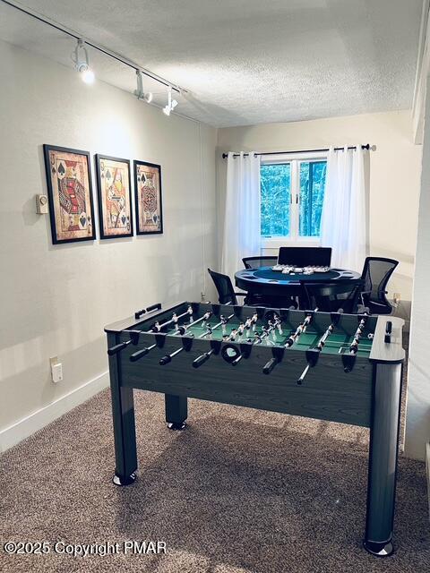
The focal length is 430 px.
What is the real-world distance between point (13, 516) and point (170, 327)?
1.18 m

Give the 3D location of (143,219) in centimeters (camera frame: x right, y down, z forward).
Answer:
(-66, -62, 394)

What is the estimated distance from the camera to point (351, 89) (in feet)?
12.3

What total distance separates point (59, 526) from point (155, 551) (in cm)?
48

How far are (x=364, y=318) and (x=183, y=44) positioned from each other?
198cm

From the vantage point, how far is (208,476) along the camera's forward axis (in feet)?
7.50

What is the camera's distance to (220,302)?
13.3 ft

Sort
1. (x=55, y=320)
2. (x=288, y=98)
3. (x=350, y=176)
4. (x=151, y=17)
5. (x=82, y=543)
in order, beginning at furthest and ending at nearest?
(x=350, y=176) > (x=288, y=98) > (x=55, y=320) > (x=151, y=17) > (x=82, y=543)

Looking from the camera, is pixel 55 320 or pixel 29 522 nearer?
pixel 29 522

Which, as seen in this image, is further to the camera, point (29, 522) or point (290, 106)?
point (290, 106)

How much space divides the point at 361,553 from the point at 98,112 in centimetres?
326

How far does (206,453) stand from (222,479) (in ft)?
0.90

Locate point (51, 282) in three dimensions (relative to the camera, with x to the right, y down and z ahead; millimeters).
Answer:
(-1126, -28, 2939)

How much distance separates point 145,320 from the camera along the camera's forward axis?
2.37m

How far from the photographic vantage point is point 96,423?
292cm

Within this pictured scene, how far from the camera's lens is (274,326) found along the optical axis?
2355 mm

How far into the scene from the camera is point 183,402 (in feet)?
9.22

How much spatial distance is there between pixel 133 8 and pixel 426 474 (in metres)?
2.84

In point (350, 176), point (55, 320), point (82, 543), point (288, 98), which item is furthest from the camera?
point (350, 176)

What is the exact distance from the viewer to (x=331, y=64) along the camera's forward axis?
3.06 m

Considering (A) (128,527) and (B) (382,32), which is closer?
(A) (128,527)

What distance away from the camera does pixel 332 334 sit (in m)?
2.33

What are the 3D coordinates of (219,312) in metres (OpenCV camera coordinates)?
(0.03, 0.16, 2.61)
